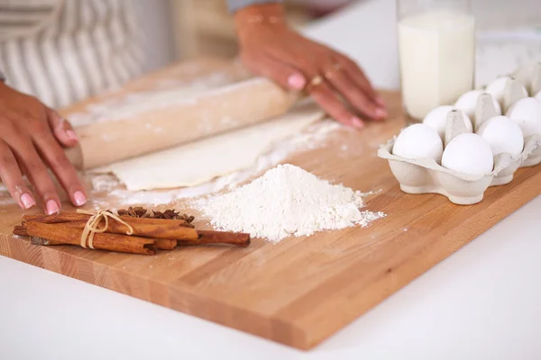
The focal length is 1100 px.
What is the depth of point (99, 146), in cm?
106.0
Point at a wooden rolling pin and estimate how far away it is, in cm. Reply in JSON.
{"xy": [178, 122], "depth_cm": 110.4}
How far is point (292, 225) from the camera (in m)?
0.882
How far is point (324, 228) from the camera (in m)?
0.886
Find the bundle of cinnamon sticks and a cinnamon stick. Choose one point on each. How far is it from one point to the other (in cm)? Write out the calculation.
Bundle of cinnamon sticks: pixel (118, 234), depth ≈ 87.7 cm
Cinnamon stick: pixel (121, 229), depth ≈ 87.6 cm
Difference across the image ≈ 0.5 cm
Depth difference = 87.7 - 87.6 = 0.1 cm
Distance = sqrt(difference across the image^2 + depth difference^2) = sqrt(0.5^2 + 0.1^2) = 0.5 cm
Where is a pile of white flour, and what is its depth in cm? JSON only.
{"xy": [286, 205], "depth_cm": 88.7}
